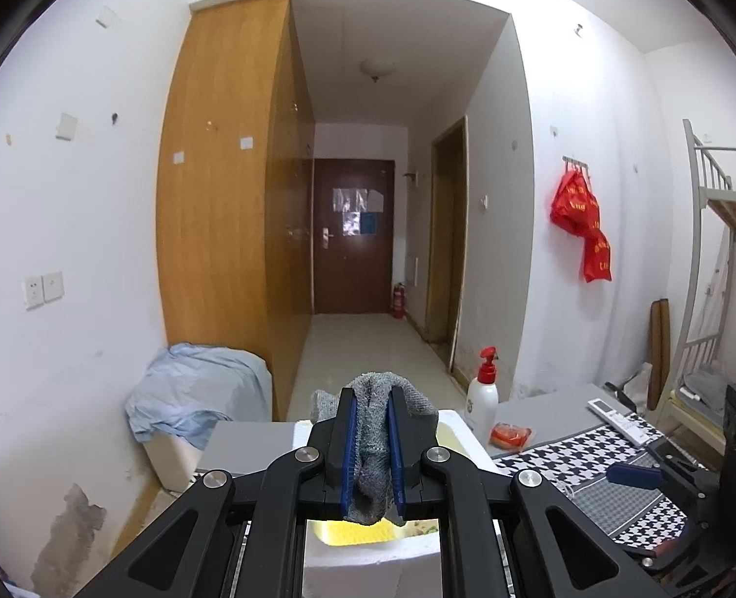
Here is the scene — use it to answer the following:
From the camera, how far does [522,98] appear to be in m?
1.180

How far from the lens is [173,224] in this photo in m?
1.199

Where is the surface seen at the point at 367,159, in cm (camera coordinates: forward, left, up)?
(359.5, 0.6, 180.8)

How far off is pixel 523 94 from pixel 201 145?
5.368ft

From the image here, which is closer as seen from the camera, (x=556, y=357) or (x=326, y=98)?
(x=556, y=357)

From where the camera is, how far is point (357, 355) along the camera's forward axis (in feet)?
8.807

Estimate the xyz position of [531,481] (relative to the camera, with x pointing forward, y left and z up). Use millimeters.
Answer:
(60, -44, -47)

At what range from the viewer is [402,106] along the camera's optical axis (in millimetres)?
2856

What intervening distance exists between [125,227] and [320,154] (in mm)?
3044

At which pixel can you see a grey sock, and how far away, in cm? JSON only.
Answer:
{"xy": [375, 433], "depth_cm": 10.5}

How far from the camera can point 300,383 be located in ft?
6.999

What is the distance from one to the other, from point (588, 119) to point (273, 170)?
180.5 cm

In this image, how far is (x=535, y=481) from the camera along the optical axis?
0.195 feet

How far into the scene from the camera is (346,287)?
392.6cm

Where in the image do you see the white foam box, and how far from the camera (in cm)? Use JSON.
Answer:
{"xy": [369, 568], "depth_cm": 13.3}

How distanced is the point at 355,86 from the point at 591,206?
236.3 centimetres

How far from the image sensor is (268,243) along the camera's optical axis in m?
1.351

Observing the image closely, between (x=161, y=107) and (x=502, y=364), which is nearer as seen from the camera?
(x=161, y=107)

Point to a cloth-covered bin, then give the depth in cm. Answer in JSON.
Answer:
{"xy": [197, 403], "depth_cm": 93.4}

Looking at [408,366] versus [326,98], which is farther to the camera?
[326,98]
